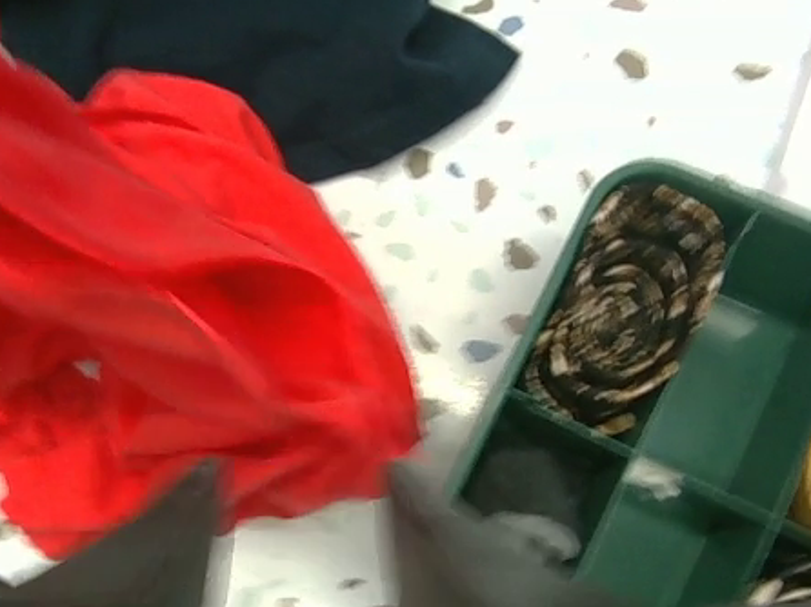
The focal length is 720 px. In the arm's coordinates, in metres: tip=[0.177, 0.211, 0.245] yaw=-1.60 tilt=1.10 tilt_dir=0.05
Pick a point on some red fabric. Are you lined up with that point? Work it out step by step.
Red fabric: pixel (130, 231)
Going straight down, the gripper lands at: (376, 520)
Error right in the image: about -0.047 m
Error up in the image: about 0.065 m
Image right, in the arm's axes = (cos(yaw), sin(yaw)) = (cos(-1.60), sin(-1.60)) = (-0.029, -1.000)
Image up, in the arm's axes = (-sin(yaw), cos(yaw)) = (1.000, -0.029)
Move = error right * image right + error up * image up = -0.047 * (-0.029, -1.000) + 0.065 * (1.000, -0.029) = (0.066, 0.045) m
New position = tip + move = (0.177, 0.211) + (0.066, 0.045) = (0.243, 0.256) m
Distance to move = sqrt(0.066^2 + 0.045^2) = 0.080 m
Lined up (within 0.02 m)? 0.080 >= 0.02, so no
